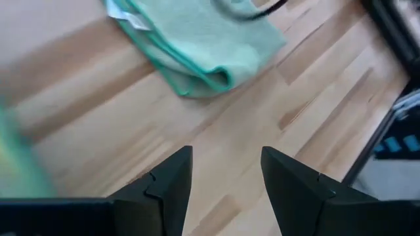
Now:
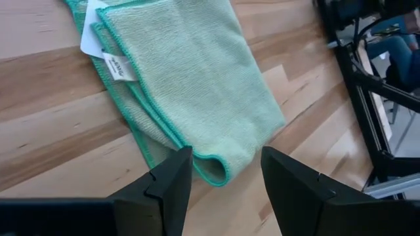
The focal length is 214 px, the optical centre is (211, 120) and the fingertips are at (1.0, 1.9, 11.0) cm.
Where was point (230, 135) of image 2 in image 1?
[232, 55]
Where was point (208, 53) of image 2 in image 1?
out of view
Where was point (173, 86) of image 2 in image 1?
[180, 28]
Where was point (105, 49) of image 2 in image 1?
[123, 9]
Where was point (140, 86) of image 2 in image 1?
[156, 33]
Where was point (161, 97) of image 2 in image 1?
[173, 38]
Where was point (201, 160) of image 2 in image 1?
[210, 74]
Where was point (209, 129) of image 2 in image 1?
[215, 53]
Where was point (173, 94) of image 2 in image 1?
[182, 34]
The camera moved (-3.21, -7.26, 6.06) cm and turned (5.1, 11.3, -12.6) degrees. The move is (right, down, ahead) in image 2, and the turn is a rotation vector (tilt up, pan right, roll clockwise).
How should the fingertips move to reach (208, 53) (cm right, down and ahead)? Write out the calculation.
Same point in image 1: out of view, so can't triangulate
Depth ≈ 24.9 cm
Right of the camera = (x - centre x) × depth / focal length = (208 - 211) × 24.9 / 214 = -0.3 cm
Down from the camera = (y - centre y) × depth / focal length = (53 - 120) × 24.9 / 214 = -7.8 cm
From the fingertips = (right, down, depth) - fingertips = (-0.3, -7.8, 24.9) - (1.0, 1.9, 11.0) = (-1.3, -9.7, 13.9) cm
Would the fingertips close on that exact spot? no
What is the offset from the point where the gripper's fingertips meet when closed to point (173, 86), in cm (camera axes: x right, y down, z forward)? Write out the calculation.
Same point in image 1: (180, 28)
Lens distortion: small
Corrected for the turn = (180, 28) rotated by (-5.1, -11.3, 12.6) degrees = (157, 37)
Parallax in y = 37 - 86 = -49 px
Pixels from centre = 37 - 120 = -83 px
Depth = (focal length × move down - pixels from centre × move ahead) / parallax = (214 × (-7.26) - (-83) × 6.06) / (-49) = (-1553.64 - (-502.98)) / (-49) = -1050.66 / (-49) = 21.4 cm
Right of the camera = (x - centre x) × depth / focal length = (173 - 211) × 21.4 / 214 = -3.8 cm
Down from the camera = (y - centre y) × depth / focal length = (86 - 120) × 21.4 / 214 = -3.4 cm
From the fingertips = (right, down, depth) - fingertips = (-3.8, -3.4, 21.4) - (1.0, 1.9, 11.0) = (-4.8, -5.3, 10.4) cm
Would the fingertips close on that exact spot? no
